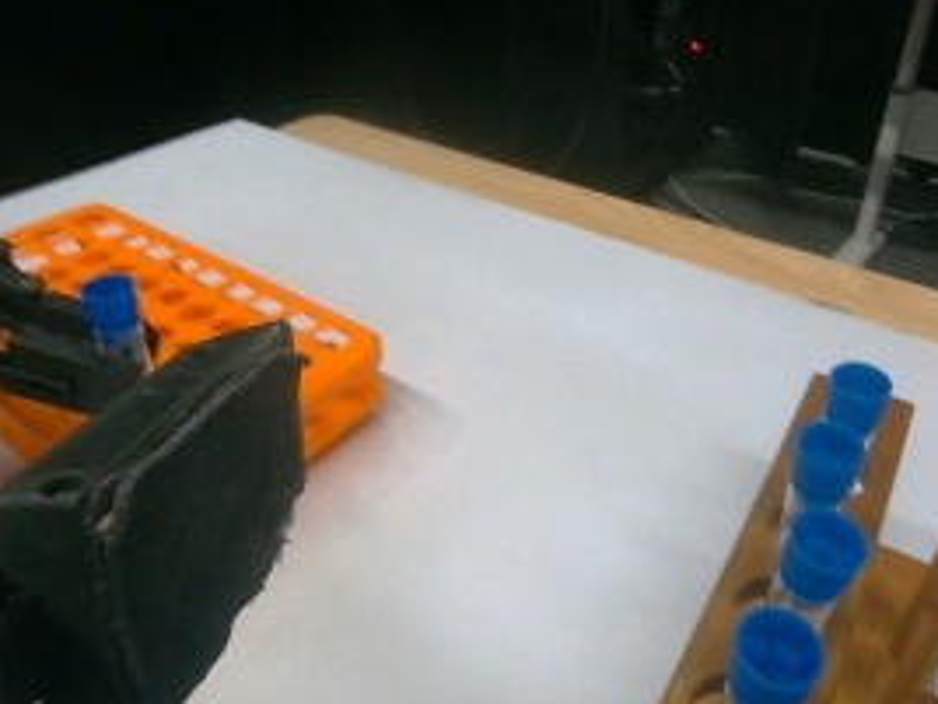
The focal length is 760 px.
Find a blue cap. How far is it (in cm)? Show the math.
Location: (775, 674)
Edge pixels: (733, 665), (824, 665)
Size in pixels = 824 − 733 = 91 px
Real size ≈ 1.7 cm
Depth = focal length × real size / size in pixels = 760 × 1.7 / 91 = 14.2 cm
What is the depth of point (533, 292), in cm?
47.2
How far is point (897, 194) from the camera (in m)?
2.032
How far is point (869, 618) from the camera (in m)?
0.268
